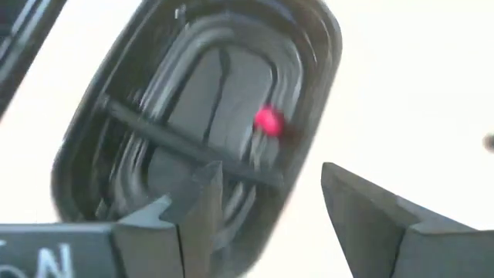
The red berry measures 2.6 cm across.
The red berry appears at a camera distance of 20.1 cm.
